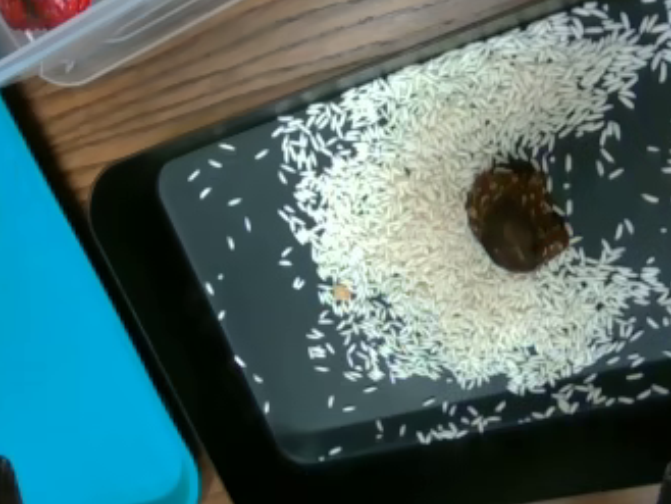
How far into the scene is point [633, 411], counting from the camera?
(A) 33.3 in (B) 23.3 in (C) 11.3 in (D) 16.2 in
(C)
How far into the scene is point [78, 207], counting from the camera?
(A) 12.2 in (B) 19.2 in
(A)
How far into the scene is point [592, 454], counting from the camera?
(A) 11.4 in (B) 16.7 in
(A)
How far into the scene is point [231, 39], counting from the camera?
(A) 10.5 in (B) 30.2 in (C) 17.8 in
(A)
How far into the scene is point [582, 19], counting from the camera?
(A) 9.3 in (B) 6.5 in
(A)
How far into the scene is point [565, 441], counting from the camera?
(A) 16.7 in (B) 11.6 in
(B)
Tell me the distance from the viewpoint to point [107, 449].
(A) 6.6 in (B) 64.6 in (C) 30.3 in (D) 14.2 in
(D)
